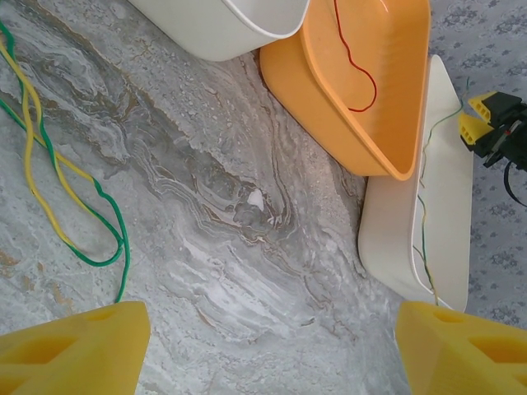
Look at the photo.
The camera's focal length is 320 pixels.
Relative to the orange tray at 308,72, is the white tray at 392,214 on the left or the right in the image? right
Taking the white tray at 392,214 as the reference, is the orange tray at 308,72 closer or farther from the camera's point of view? closer
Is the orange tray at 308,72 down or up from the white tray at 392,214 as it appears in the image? up
